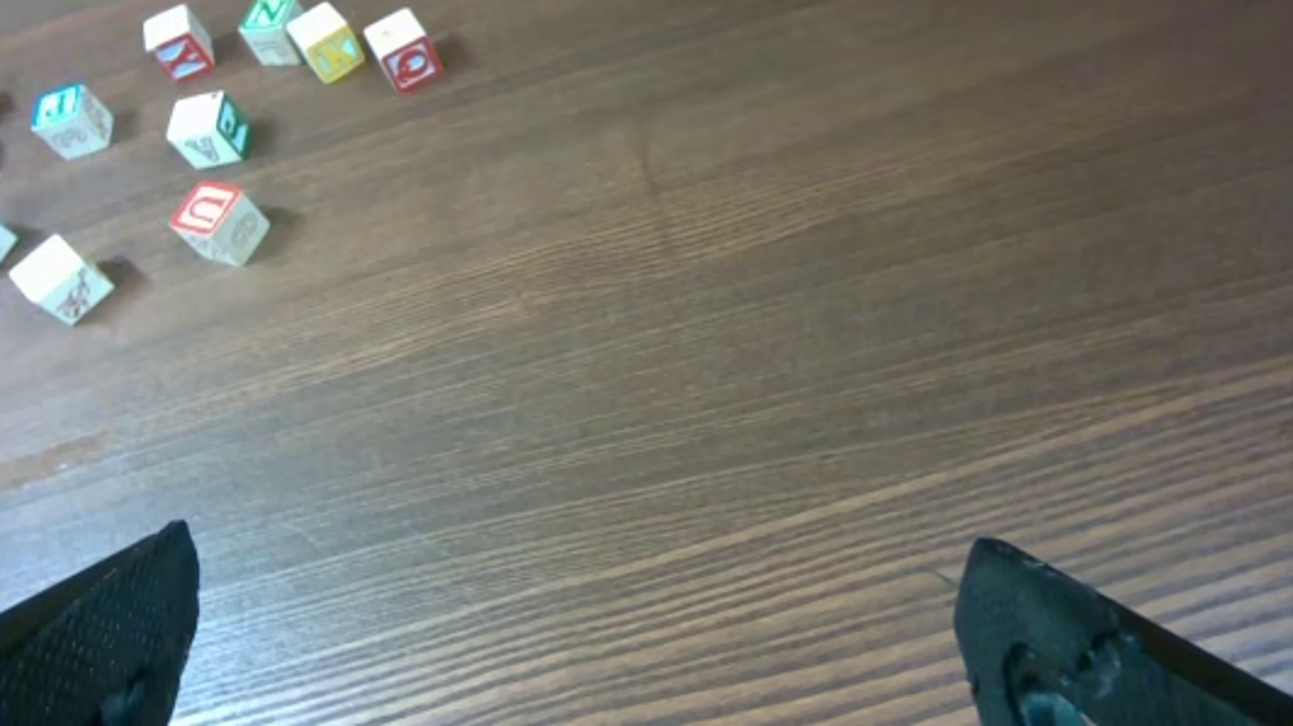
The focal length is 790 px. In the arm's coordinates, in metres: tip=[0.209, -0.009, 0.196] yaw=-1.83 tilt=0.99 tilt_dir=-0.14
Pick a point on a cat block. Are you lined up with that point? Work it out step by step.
Cat block: at (222, 227)
Spot straight below the gripper: (687, 704)
Gap right in the image ≈ -0.221 m
Gap up in the image ≈ 0.213 m
Image right, in the arm's axes = (cos(yaw), sin(yaw)) = (cos(-1.83), sin(-1.83)) = (-0.256, -0.967)
Image up, in the arm's axes = (-sin(yaw), cos(yaw)) = (0.967, -0.256)
Move = gap right · image right + gap up · image up = -0.221 · (-0.256, -0.967) + 0.213 · (0.967, -0.256) = (0.263, 0.159) m
Target = tip + move = (0.209, -0.009) + (0.263, 0.159) = (0.472, 0.150) m
Length of the move = √(0.263² + 0.159²) = 0.307 m
Lined up (within 0.02 m)? 0.307 ≥ 0.02, so no
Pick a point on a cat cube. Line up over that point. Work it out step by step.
Cat cube: at (59, 280)
Spot straight below the gripper: (687, 704)
Gap right in the image ≈ -0.307 m
Gap up in the image ≈ 0.191 m
Image right, in the arm's axes = (cos(yaw), sin(yaw)) = (cos(-1.83), sin(-1.83)) = (-0.256, -0.967)
Image up, in the arm's axes = (-sin(yaw), cos(yaw)) = (0.967, -0.256)
Move = gap right · image right + gap up · image up = -0.307 · (-0.256, -0.967) + 0.191 · (0.967, -0.256) = (0.263, 0.248) m
Target = tip + move = (0.209, -0.009) + (0.263, 0.248) = (0.472, 0.239) m
Length of the move = √(0.263² + 0.248²) = 0.361 m
Already lined up (within 0.02 m)? 0.361 ≥ 0.02, so no
